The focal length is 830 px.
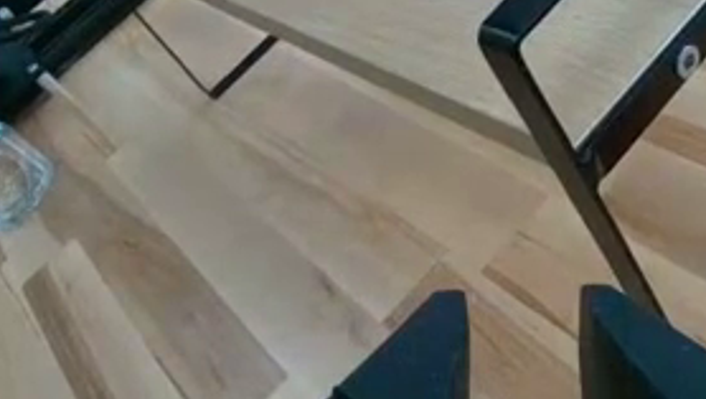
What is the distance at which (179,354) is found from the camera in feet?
1.384

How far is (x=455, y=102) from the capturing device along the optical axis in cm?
19.7

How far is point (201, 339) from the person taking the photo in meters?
0.422

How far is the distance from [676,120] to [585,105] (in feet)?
0.643

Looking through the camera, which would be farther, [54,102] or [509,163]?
[54,102]

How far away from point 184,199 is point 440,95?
0.331 meters

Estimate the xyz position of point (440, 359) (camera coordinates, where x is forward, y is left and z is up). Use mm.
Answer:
(81, -9, -16)

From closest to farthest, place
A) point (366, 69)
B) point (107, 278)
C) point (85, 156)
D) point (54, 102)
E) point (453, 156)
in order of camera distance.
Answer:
point (366, 69)
point (453, 156)
point (107, 278)
point (85, 156)
point (54, 102)

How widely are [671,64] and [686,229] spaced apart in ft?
0.520

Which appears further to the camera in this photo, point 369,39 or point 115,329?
point 115,329

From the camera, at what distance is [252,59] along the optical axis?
569 millimetres

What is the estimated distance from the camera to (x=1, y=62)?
2.316 ft

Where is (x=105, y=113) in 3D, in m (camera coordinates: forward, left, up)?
(0.637, 0.182, 0.065)

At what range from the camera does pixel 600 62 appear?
0.176m

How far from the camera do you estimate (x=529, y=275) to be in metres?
0.338

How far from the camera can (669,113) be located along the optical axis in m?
0.349

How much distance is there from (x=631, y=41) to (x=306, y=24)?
113 mm

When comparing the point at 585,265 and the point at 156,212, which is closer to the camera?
the point at 585,265

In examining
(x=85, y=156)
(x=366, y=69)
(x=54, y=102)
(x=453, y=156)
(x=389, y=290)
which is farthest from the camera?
(x=54, y=102)

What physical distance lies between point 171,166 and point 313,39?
12.16 inches

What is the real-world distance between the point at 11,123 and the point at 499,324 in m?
0.527

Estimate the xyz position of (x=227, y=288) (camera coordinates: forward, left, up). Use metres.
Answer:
(0.435, 0.063, -0.045)

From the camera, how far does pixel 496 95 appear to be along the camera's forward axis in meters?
0.189
